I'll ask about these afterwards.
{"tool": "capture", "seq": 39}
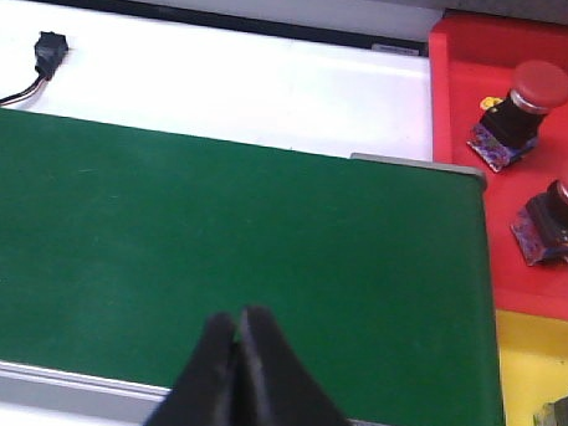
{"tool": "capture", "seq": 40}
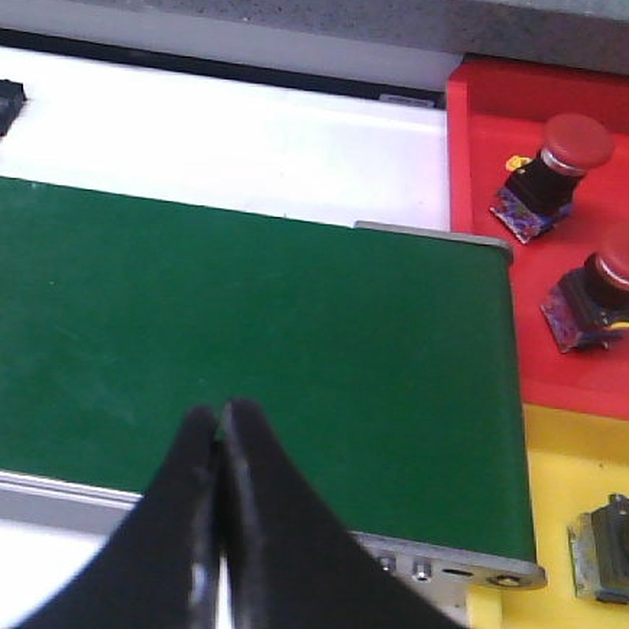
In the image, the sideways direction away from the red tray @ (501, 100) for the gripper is left.
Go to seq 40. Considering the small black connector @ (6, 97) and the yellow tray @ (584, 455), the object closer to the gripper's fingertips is the yellow tray.
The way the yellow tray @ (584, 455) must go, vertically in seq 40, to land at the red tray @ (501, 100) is up.
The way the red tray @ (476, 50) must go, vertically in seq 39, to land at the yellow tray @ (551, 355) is down.
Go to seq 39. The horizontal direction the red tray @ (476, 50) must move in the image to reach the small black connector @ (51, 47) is left.
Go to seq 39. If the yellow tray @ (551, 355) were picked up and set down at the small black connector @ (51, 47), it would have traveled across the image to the left.
